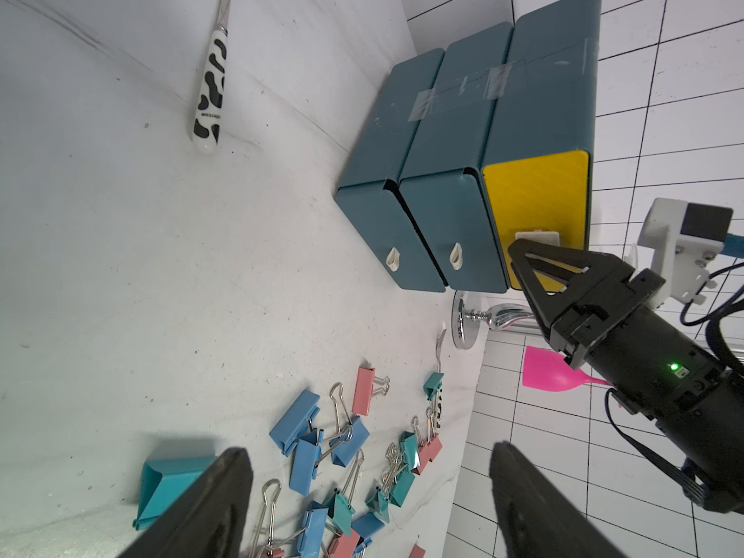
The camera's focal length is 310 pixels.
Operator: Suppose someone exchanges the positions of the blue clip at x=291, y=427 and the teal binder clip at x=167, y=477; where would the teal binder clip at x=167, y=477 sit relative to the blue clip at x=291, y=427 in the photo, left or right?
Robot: Right.
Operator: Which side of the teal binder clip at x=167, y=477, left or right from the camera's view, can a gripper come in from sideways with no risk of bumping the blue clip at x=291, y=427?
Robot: Left.
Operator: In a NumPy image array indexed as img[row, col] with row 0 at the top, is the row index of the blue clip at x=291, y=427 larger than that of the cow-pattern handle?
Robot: Yes.
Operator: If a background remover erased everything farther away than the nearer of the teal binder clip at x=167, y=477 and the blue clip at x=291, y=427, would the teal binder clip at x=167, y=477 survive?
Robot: Yes.
